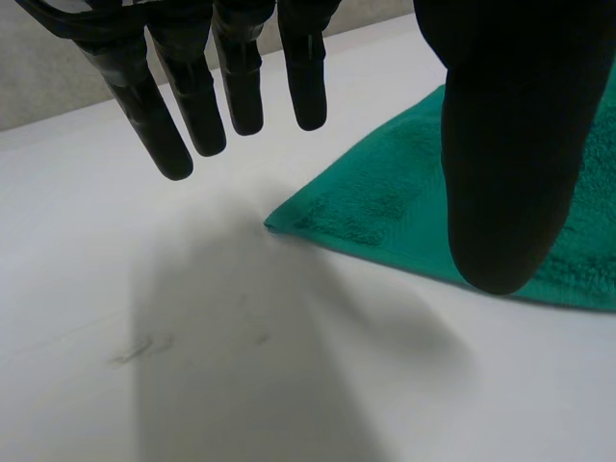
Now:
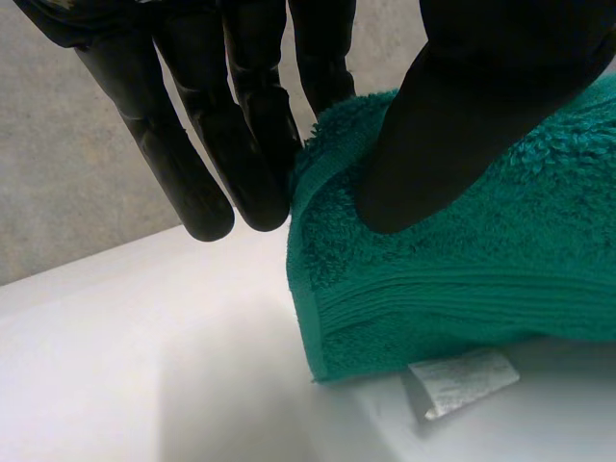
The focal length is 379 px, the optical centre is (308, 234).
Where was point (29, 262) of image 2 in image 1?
[21, 110]
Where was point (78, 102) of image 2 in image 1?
out of view
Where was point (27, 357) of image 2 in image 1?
[48, 174]
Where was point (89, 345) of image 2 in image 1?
[107, 162]
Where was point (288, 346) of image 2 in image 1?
[298, 149]
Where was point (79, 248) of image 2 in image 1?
[72, 99]
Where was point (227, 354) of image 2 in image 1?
[242, 158]
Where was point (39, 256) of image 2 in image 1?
[32, 104]
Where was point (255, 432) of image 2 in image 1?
[275, 199]
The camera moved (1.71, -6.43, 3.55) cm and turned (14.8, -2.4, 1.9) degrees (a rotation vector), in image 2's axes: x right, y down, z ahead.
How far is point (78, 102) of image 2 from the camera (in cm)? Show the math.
In image 1: out of view, so can't triangulate
Depth ≈ 54.4 cm
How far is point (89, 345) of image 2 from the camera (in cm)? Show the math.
In image 1: (107, 162)
Lens distortion: small
Corrected for the turn = (107, 162) rotated by (-14.8, 2.4, -1.9) degrees = (129, 267)
Parallax in y = 267 - 345 = -78 px
Pixels from centre = 267 - 234 = 33 px
Depth = (focal length * move down - pixels from centre * move ahead) / parallax = (379 * (-6.43) - 33 * 3.55) / (-78) = (-2436.97 - 117.15) / (-78) = -2554.12 / (-78) = 32.7 cm
